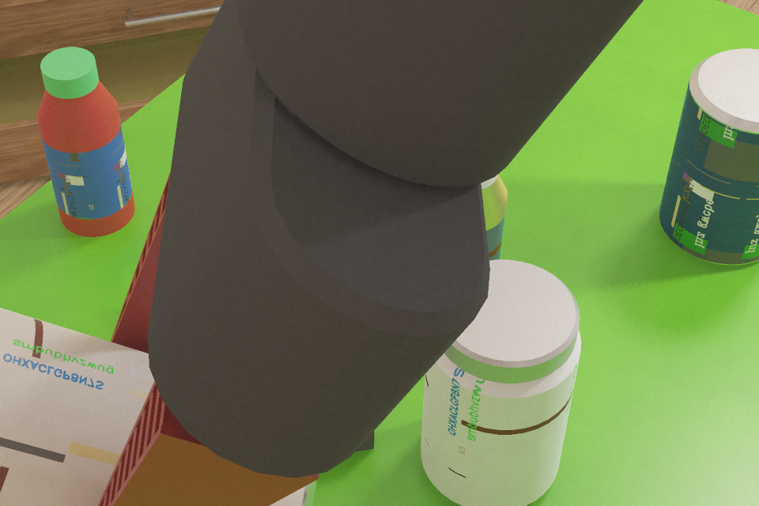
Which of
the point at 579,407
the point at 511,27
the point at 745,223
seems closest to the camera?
the point at 511,27

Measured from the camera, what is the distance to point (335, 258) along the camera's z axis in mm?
242

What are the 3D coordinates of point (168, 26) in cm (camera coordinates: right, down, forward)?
(-29.6, -31.7, 180.3)

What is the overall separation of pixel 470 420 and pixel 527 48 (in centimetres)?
36.9

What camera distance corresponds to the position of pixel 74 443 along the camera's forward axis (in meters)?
0.357

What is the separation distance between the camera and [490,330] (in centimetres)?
57.5

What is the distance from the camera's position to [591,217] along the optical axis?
796mm

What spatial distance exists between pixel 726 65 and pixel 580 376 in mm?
194

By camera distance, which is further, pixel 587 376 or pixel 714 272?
pixel 714 272

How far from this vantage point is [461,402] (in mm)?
587

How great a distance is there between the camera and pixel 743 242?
2.458 feet

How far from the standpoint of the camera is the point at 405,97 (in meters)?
0.248

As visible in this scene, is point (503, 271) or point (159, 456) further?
point (503, 271)

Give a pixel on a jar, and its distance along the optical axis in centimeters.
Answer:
(504, 392), 57.4 centimeters

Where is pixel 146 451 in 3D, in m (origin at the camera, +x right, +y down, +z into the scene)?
(-0.052, 0.045, 0.291)

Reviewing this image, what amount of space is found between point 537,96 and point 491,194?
444 mm

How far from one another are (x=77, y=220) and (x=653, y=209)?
1.157 feet

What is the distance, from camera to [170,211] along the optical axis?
0.304 metres
